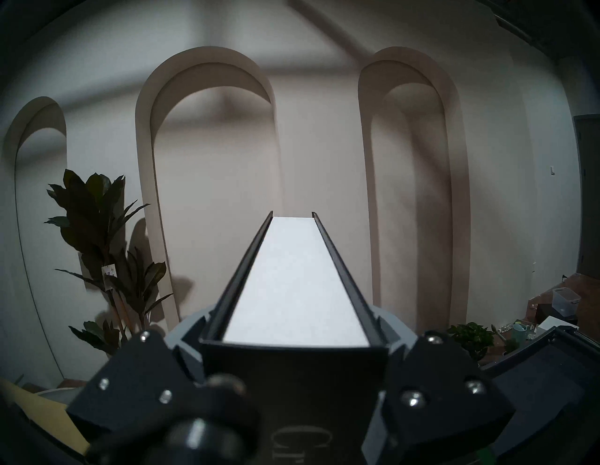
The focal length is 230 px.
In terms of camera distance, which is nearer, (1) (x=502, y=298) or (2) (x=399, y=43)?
(2) (x=399, y=43)

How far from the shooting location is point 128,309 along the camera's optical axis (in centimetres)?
121.2

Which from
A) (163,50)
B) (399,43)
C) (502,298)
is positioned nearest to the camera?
(163,50)

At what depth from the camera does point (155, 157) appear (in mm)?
1356

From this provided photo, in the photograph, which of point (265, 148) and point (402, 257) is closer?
point (265, 148)

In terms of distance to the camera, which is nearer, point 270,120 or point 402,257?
point 270,120

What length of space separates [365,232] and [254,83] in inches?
46.14

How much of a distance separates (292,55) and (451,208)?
1.547 metres

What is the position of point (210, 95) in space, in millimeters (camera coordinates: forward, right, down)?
(1351, -525, -854)

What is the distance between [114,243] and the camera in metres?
1.189

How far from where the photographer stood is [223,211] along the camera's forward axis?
4.747ft

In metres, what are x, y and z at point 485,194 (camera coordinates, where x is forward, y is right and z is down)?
(1.455, 1.377, -0.258)

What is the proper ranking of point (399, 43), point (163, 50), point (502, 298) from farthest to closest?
point (502, 298)
point (399, 43)
point (163, 50)

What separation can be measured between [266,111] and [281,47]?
1.241 ft

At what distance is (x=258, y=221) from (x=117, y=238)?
83.1cm

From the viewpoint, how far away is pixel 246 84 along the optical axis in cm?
136.9

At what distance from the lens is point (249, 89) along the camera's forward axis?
4.513 ft

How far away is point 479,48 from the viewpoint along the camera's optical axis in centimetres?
133.8

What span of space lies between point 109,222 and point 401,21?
2182mm

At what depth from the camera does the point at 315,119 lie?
126.6 centimetres

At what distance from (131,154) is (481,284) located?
8.184 feet

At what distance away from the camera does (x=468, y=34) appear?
4.312 ft

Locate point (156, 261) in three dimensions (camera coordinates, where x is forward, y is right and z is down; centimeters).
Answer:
(128.1, -80.6, 18.3)
